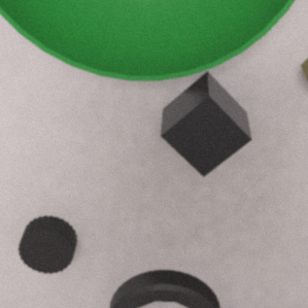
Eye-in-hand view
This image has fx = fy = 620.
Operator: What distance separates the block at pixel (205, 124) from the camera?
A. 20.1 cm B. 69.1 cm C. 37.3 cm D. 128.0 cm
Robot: C.
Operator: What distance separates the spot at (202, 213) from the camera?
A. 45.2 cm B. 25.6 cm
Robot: A.
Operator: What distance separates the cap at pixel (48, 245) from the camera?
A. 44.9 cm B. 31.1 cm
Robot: A.
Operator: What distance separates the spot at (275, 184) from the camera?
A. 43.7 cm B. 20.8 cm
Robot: A.
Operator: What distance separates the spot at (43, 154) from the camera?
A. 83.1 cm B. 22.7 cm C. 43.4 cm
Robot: C.
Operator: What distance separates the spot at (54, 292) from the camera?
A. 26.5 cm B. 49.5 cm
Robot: B.
